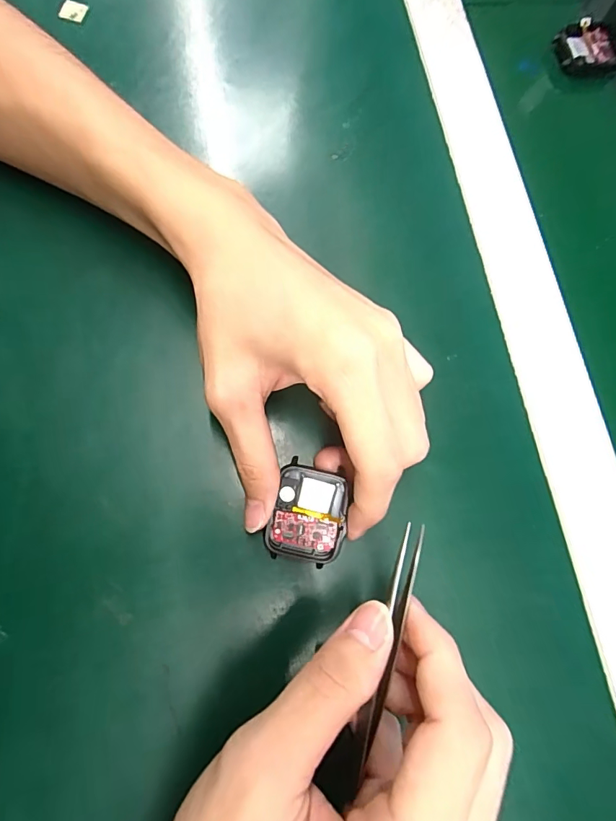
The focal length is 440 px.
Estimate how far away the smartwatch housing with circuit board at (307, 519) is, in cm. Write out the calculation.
Opposite edges: (297, 458), (272, 556)
True size: about 4.9 cm
Apparent size = sqrt((297 - 272)^2 + (556 - 458)^2) = 101 px
Distance = focal length * true size / apparent size = 440 * 4.9 / 101 = 21.3 cm
